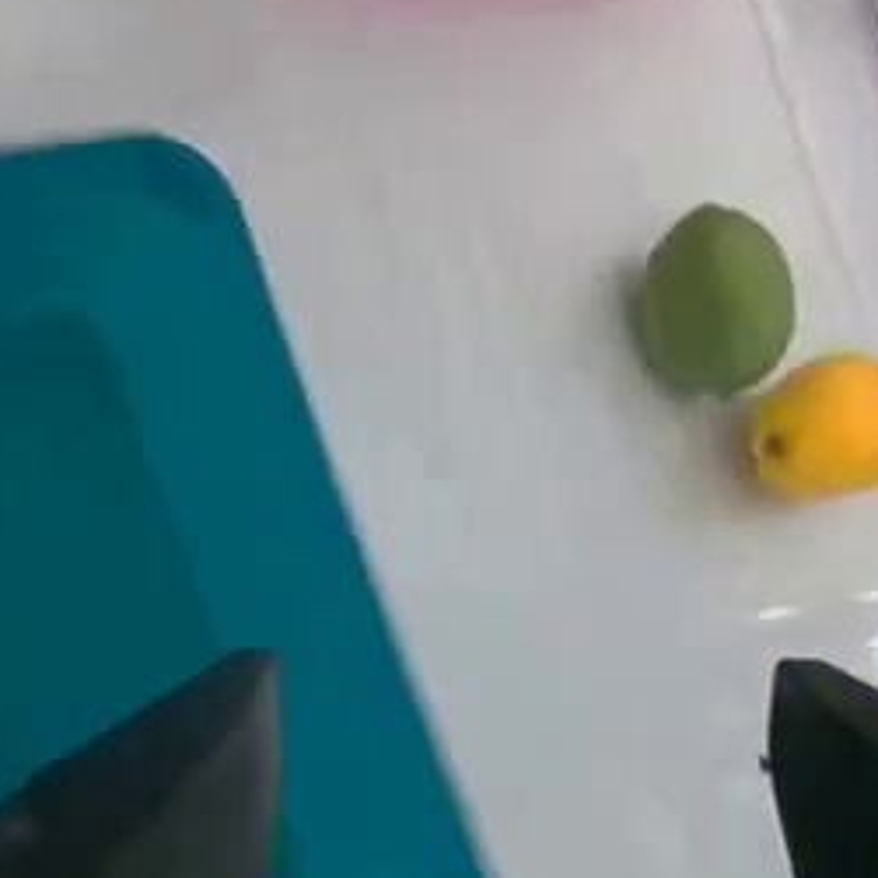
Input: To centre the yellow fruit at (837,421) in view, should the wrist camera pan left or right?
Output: Right.
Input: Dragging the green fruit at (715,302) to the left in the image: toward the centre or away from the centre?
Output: Toward the centre.
